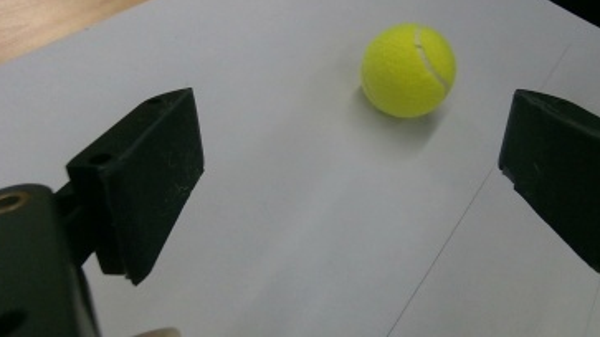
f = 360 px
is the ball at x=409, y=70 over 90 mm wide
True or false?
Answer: False.
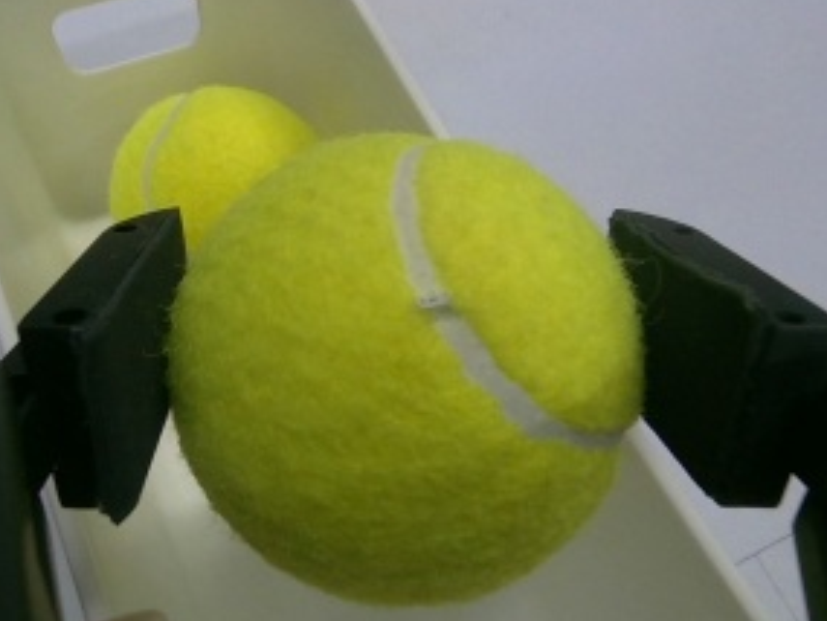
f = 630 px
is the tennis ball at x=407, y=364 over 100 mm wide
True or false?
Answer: False.
